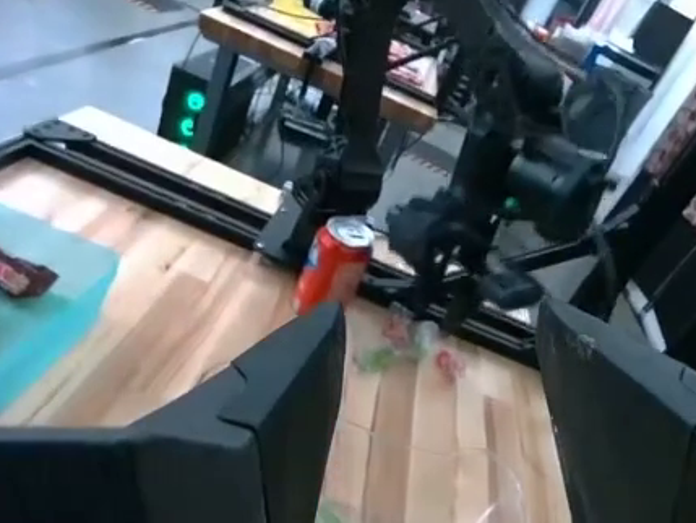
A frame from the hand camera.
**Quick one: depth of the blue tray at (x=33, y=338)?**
0.393 meters

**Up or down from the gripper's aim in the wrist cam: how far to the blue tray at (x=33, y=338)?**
Down: 0.152 meters

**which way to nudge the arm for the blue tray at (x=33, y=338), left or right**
Left

